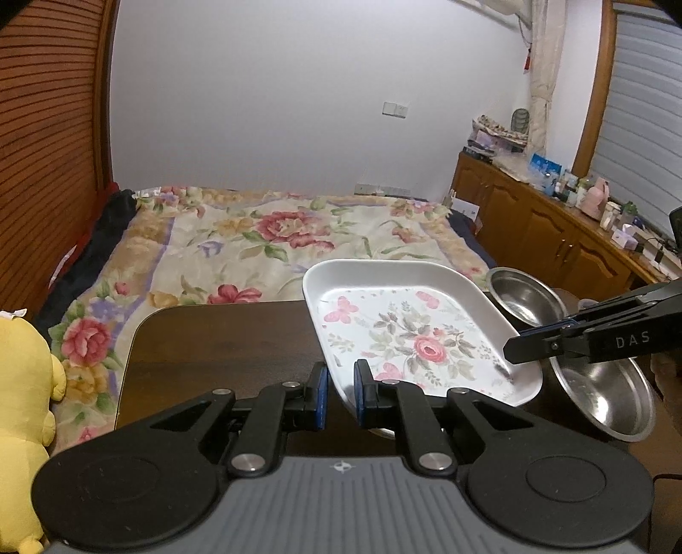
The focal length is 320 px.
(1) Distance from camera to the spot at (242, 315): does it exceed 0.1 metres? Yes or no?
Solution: Yes.
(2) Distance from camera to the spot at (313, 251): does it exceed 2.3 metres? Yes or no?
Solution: No.
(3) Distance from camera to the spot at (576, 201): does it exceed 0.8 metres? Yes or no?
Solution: Yes.
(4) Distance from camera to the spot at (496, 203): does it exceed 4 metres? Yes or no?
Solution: No.
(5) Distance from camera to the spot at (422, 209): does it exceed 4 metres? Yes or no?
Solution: No.
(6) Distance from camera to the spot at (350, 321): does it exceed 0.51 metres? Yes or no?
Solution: No.
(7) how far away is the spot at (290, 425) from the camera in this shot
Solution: 0.099 metres.
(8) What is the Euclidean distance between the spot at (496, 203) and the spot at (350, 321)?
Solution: 1.991 metres.
